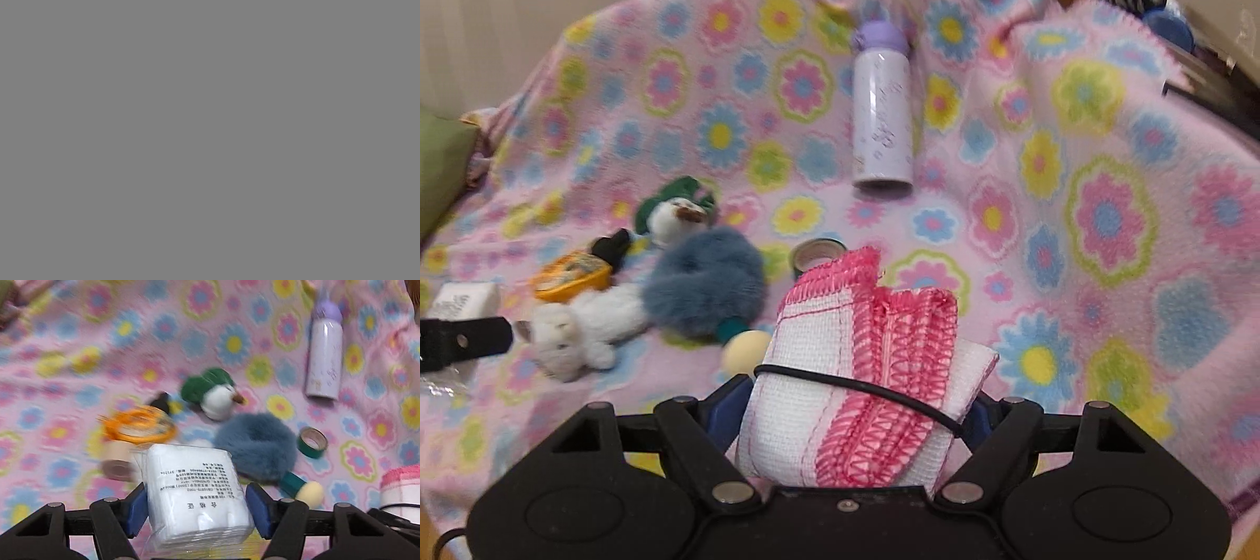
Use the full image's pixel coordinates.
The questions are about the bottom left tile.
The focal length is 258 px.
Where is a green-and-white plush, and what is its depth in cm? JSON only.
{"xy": [216, 395], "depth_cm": 34.5}
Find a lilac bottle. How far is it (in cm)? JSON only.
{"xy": [325, 355], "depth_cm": 41.0}
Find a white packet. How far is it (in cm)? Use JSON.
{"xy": [195, 497], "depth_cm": 12.0}
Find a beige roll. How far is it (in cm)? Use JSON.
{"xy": [116, 467], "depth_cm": 26.4}
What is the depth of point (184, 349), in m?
0.419
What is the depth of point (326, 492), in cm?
30.2
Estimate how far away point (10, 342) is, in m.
0.374
